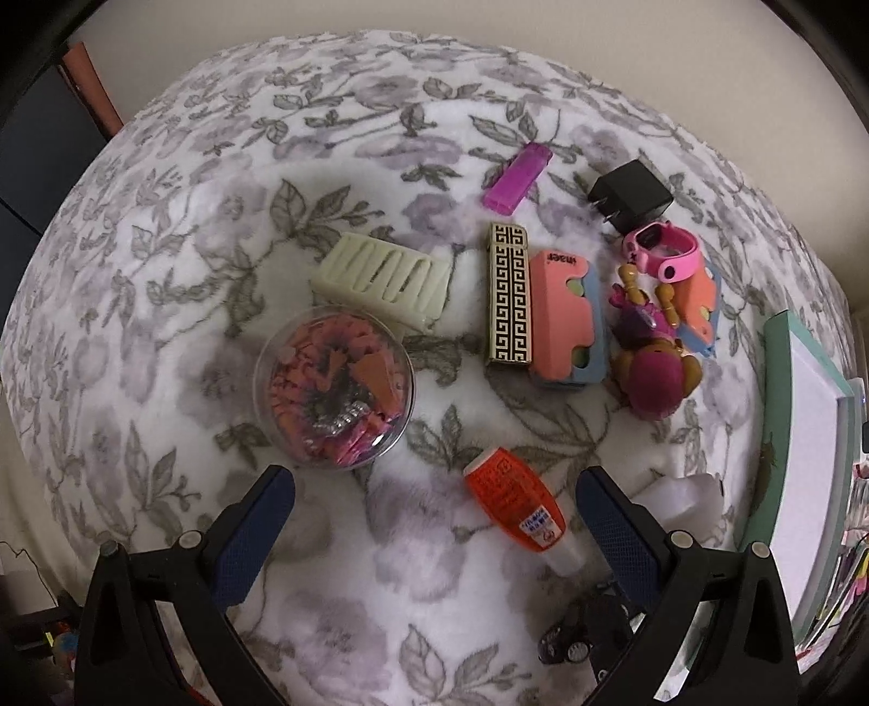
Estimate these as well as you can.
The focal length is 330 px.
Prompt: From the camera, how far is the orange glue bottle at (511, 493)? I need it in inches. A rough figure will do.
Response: About 6 in.

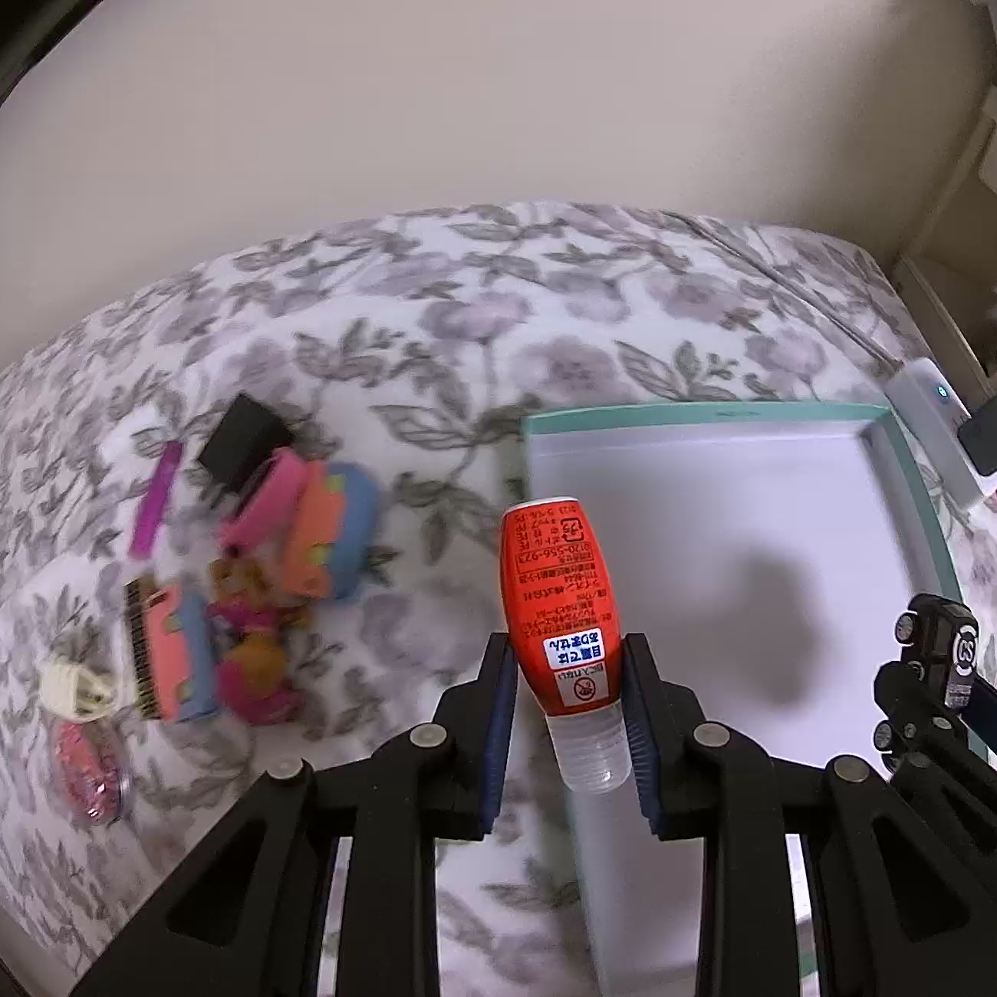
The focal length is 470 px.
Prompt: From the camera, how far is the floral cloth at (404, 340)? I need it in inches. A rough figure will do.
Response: About 11 in.

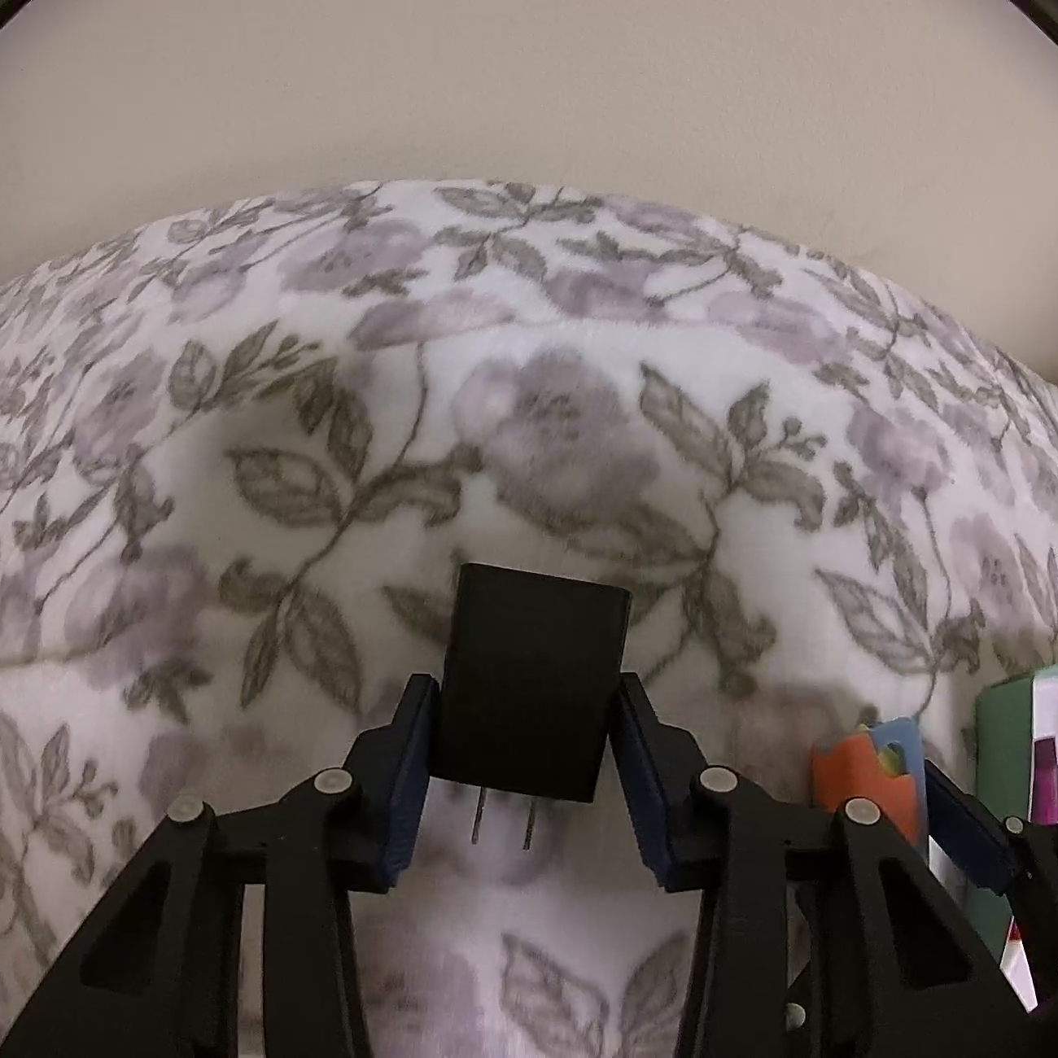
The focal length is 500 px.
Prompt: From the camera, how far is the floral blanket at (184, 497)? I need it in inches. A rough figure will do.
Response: About 6 in.

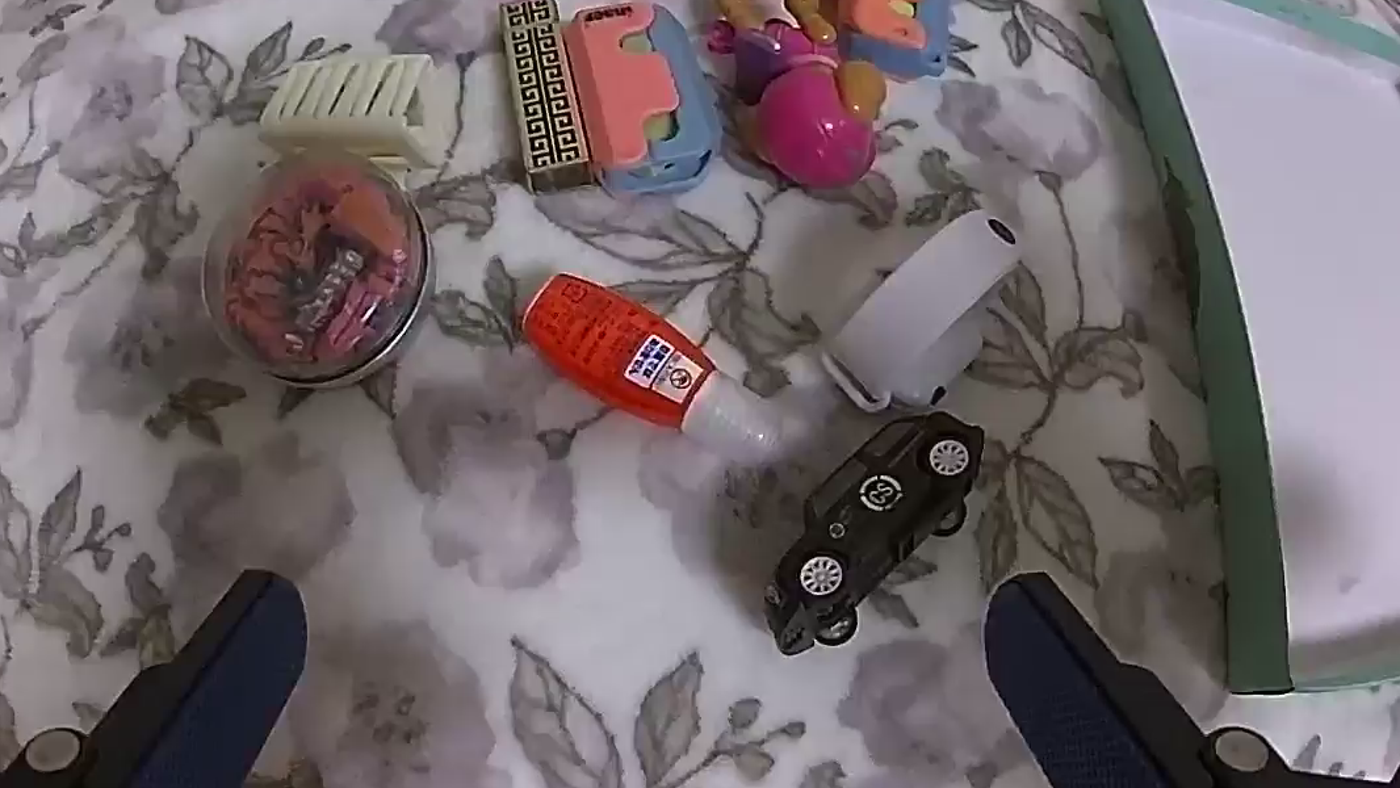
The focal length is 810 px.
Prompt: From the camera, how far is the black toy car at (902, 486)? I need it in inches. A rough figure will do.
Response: About 7 in.

